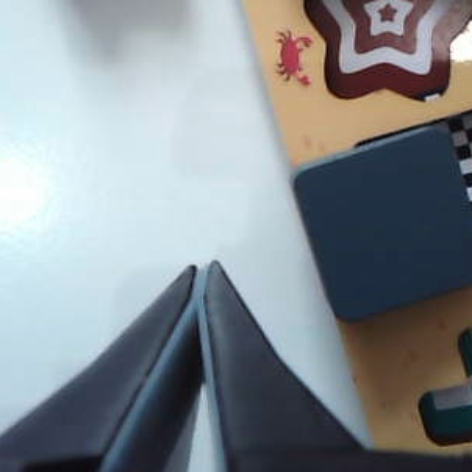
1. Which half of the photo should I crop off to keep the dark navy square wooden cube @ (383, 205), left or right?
left
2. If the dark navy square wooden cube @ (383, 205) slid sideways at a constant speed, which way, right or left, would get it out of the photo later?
left
